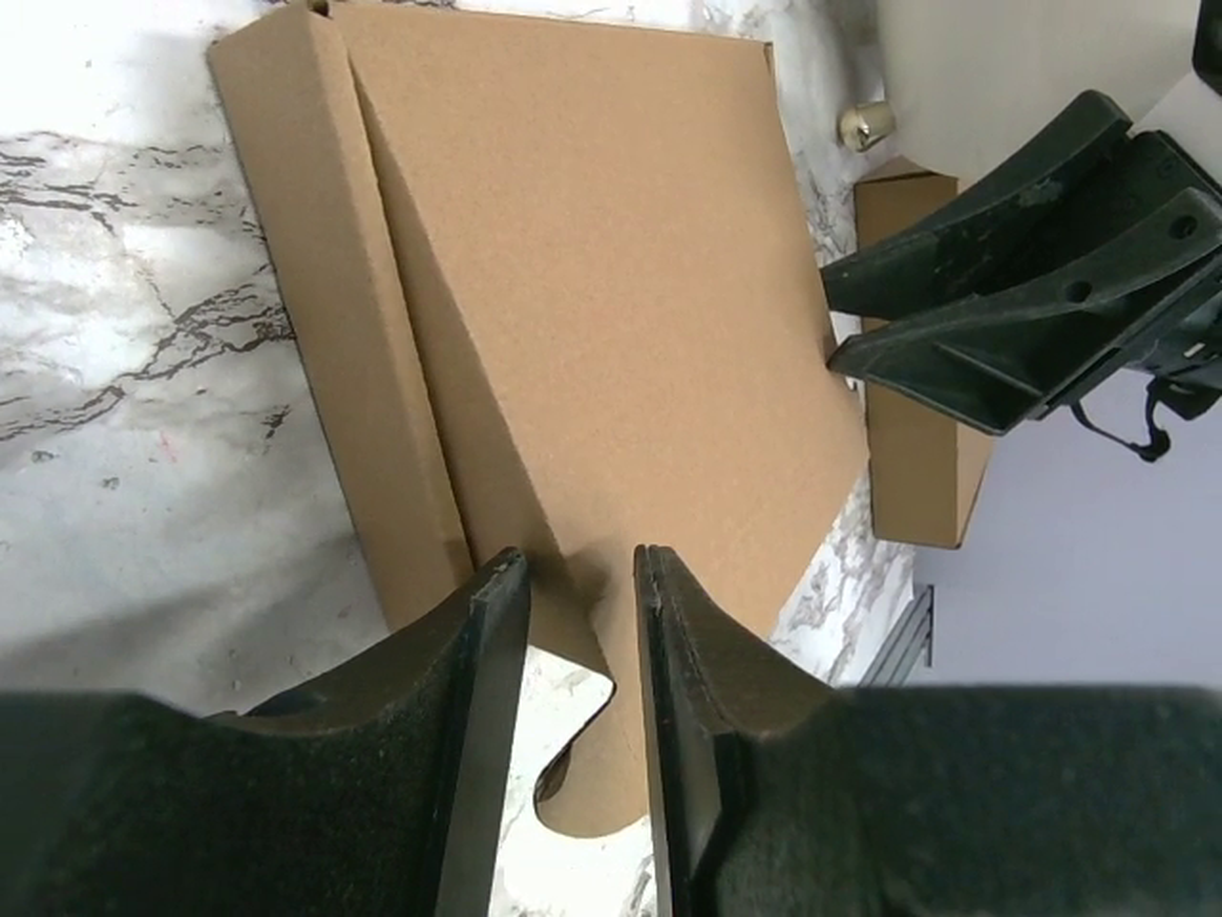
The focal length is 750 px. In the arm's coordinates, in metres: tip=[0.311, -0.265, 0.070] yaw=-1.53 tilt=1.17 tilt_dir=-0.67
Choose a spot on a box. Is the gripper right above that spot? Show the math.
Box: pixel (537, 220)
Where the gripper would land: (581, 561)
Offset right in the picture ~ 0.006 m (measured in the arm's xy plane; from this camera angle, the point appears left of the landing spot)
Offset up in the picture ~ 0.069 m
Picture right, in the arm's axes = (cos(yaw), sin(yaw)) = (cos(-1.53), sin(-1.53)) = (0.041, -0.999)
Picture up, in the arm's axes = (-sin(yaw), cos(yaw)) = (0.999, 0.041)
Move = offset right * picture right + offset up * picture up = 0.006 * (0.041, -0.999) + 0.069 * (0.999, 0.041) = (0.069, -0.003) m
New position = tip + move = (0.311, -0.265) + (0.069, -0.003) = (0.380, -0.268) m
Length of the move = sqrt(0.069**2 + (-0.003)**2) = 0.069 m
Lined up (within 0.02 m)? 0.069 >= 0.02, so no
